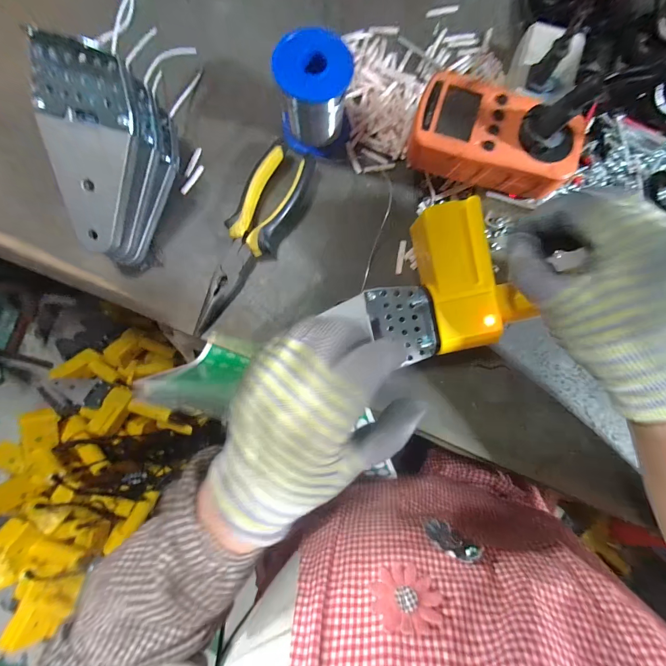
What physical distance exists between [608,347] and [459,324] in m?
0.083

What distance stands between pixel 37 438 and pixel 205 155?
73.3cm

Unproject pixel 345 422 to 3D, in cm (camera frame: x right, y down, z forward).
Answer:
(0.6, 4.2, 14.1)

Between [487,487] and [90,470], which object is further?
[90,470]

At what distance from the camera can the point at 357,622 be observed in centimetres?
16.4

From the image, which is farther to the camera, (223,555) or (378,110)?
(378,110)

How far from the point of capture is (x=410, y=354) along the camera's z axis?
0.245m

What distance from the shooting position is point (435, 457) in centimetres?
35.6

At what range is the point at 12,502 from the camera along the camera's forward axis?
63.8 cm

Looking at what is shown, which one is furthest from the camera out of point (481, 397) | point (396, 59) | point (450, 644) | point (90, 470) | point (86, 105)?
point (90, 470)

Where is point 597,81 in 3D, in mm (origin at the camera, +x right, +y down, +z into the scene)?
(161, -153, 181)

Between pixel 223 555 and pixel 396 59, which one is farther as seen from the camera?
pixel 396 59

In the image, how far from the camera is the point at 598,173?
0.290m

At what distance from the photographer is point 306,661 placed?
0.149 meters

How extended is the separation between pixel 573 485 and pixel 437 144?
0.318m

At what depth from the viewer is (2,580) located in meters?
0.716

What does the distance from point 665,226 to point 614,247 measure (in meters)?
0.023

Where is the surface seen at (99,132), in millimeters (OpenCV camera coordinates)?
(-163, -140, 208)

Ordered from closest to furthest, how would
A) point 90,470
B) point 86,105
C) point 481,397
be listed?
1. point 86,105
2. point 481,397
3. point 90,470

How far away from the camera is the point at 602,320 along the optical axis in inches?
6.55

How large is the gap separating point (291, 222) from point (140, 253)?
13.6cm

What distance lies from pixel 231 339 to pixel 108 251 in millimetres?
118

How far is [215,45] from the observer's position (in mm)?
296
